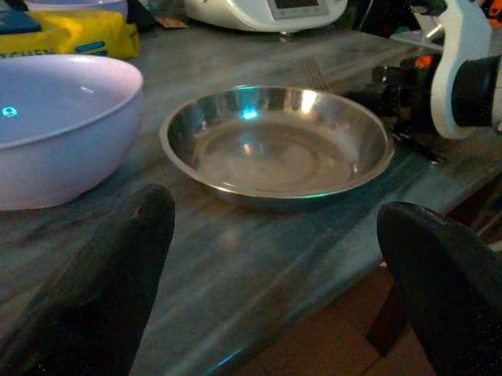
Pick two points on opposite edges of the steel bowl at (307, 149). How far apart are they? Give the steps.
Actual span ≈ 14.7 cm
Opposite edges: (160, 140), (393, 155)
Span in the image = √((393 - 160)² + (155 - 140)²) = 233 px
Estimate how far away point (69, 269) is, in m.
0.062
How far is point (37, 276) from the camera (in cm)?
15.8
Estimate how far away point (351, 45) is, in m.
0.517
